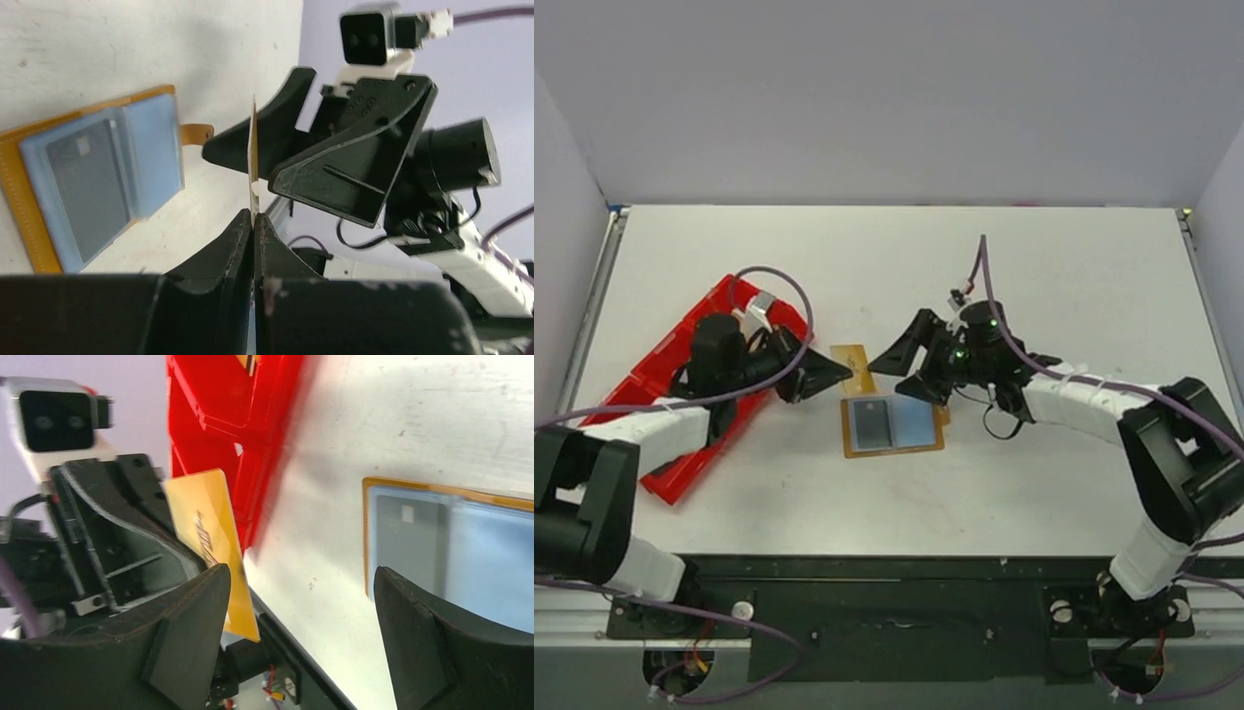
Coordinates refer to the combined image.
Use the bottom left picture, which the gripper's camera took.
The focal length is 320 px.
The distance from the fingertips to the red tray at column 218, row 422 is 215 millimeters.
